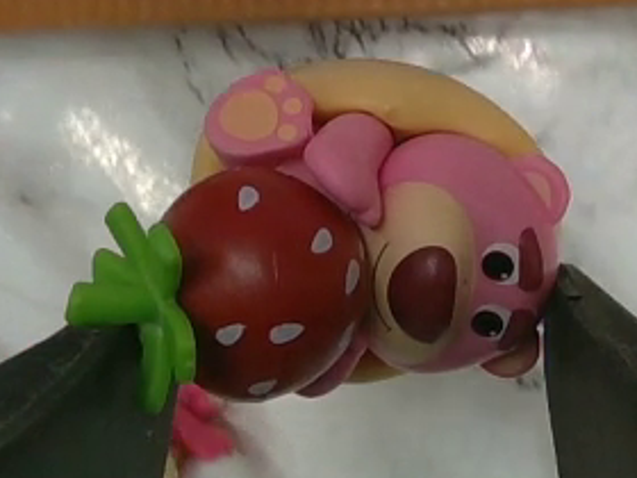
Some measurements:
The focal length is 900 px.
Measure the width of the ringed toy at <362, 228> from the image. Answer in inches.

2.6

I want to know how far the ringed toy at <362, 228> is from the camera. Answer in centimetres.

12.8

